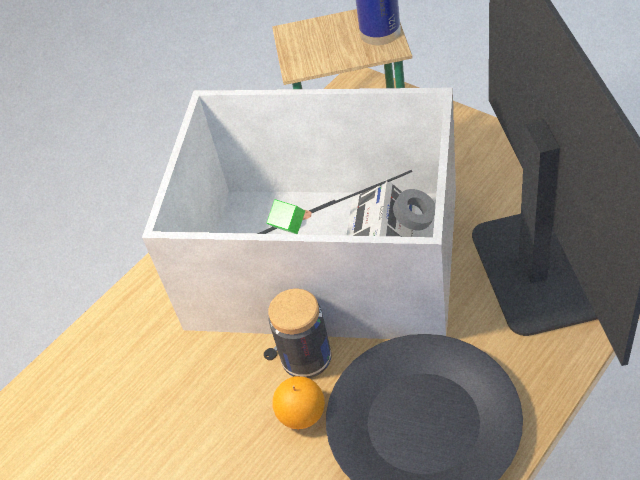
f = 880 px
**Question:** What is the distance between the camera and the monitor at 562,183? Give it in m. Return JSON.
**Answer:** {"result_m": 1.14}

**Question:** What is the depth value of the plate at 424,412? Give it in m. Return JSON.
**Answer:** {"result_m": 1.21}

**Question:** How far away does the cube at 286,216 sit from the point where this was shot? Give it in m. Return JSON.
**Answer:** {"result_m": 1.27}

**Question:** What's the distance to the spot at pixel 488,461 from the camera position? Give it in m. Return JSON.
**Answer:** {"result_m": 1.14}

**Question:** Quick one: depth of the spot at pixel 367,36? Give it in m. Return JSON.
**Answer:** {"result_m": 1.36}

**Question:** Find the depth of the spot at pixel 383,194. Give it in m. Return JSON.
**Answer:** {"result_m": 1.35}

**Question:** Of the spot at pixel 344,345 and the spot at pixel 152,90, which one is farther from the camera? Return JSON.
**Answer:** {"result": "spot at pixel 152,90"}

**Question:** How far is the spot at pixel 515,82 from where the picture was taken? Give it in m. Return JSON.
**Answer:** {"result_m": 1.24}

